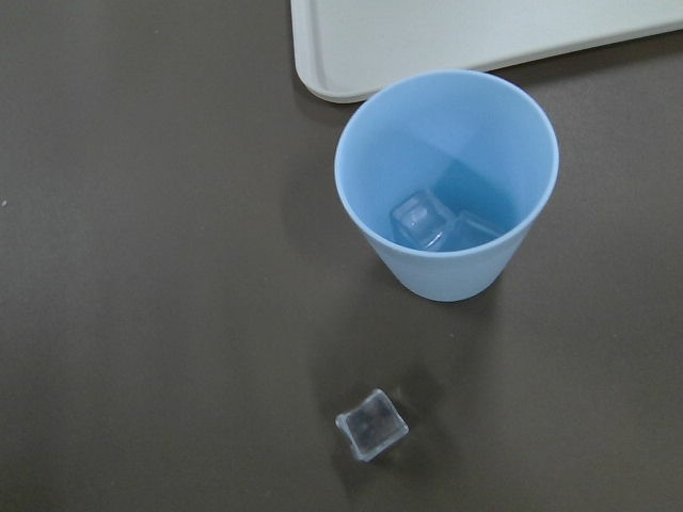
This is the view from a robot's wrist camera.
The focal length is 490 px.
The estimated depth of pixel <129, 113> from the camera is 13.0 inches.
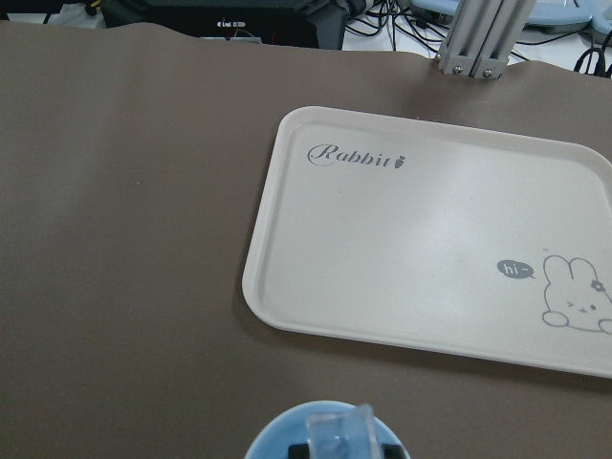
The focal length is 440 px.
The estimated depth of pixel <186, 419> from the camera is 10.5 inches.
